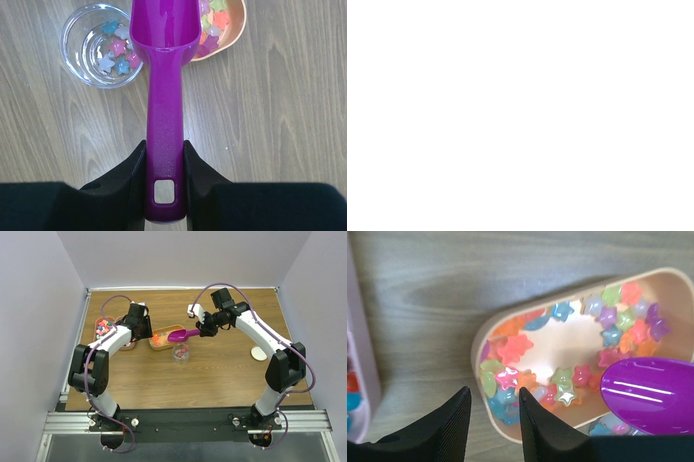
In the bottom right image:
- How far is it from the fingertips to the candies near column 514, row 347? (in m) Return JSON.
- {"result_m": 0.062}
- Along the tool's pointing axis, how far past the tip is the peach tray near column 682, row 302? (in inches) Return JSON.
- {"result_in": 3.5}
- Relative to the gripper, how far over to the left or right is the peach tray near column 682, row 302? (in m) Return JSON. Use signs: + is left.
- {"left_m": -0.156}
